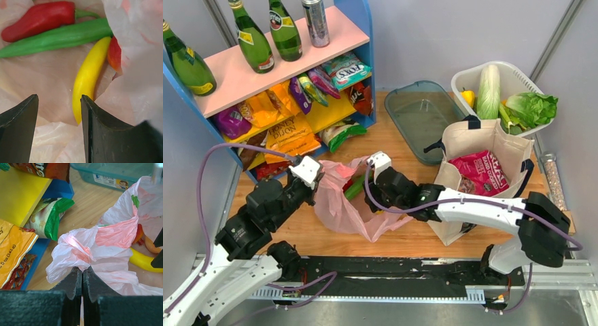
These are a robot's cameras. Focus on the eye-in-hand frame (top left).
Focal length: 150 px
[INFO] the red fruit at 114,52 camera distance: 20 cm
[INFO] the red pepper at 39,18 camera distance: 23 cm
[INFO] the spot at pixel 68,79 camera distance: 26 cm
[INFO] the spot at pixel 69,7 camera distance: 23 cm
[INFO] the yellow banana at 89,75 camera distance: 22 cm
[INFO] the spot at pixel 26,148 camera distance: 10 cm
